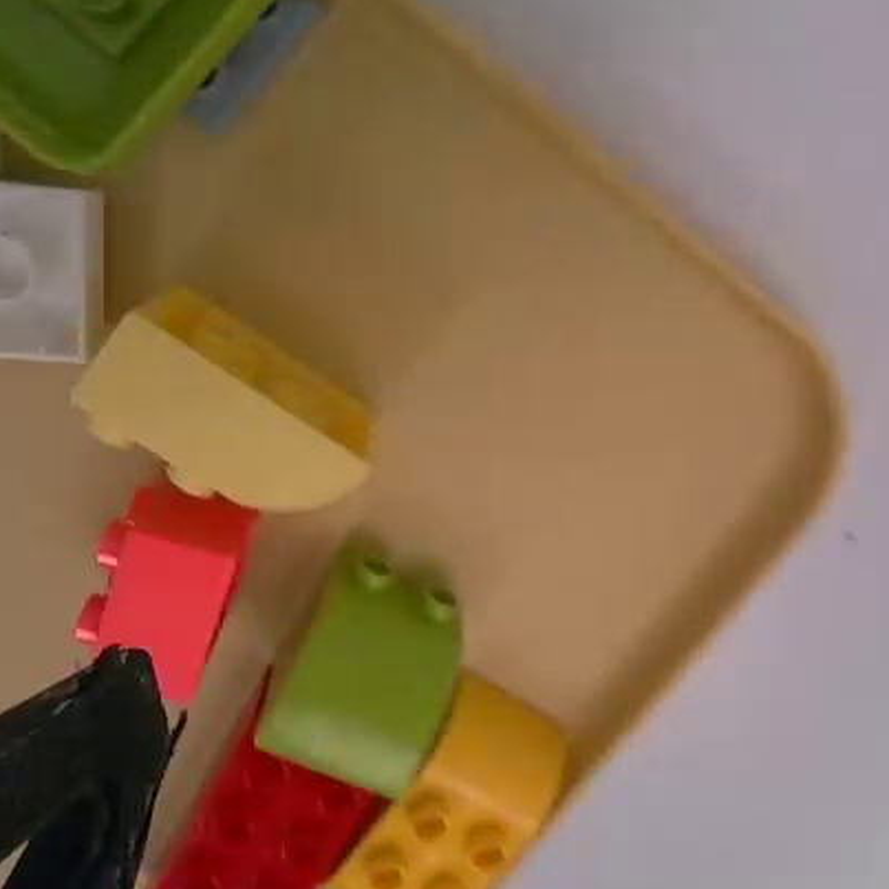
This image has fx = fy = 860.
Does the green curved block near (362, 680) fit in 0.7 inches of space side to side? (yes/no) no
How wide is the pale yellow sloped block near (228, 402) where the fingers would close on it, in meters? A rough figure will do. 0.03 meters
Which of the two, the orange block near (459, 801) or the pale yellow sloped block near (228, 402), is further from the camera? the orange block
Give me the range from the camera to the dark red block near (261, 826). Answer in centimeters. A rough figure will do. 19 centimeters
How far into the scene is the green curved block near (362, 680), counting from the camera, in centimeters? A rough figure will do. 18 centimeters
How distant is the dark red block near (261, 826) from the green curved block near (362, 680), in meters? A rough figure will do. 0.05 meters
